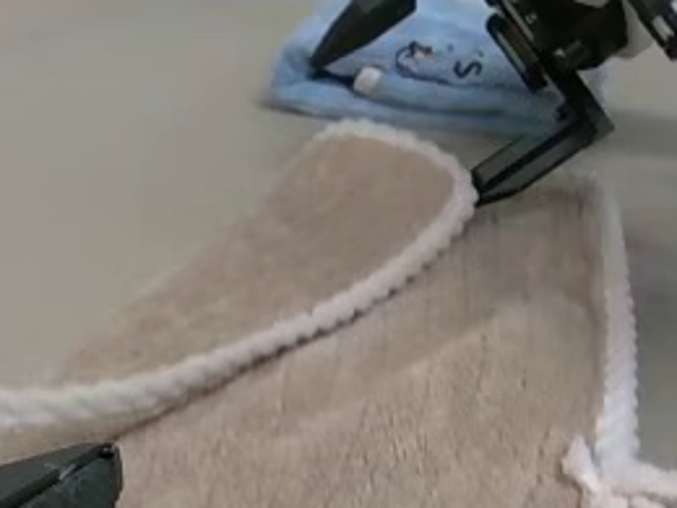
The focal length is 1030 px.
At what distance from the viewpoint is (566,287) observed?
327 millimetres

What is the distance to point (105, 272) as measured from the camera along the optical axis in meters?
0.34

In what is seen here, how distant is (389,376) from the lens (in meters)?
0.27

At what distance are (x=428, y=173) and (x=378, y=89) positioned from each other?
0.09 meters

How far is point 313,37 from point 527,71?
5.10 inches

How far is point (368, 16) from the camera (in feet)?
1.33

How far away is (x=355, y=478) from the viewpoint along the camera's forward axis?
0.763ft

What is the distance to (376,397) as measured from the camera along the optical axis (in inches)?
10.35

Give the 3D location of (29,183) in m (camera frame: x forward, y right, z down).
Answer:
(0.411, -0.121, -0.027)

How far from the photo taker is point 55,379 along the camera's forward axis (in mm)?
273

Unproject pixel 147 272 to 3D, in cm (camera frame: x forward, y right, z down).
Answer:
(33.9, -6.2, 0.7)

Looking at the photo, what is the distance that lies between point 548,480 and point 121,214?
21.0cm

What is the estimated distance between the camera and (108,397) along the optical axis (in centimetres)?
25.3

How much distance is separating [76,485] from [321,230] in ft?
0.91

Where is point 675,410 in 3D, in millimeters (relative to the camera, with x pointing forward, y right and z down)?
(267, 90, 42)

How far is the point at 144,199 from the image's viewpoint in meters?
0.40
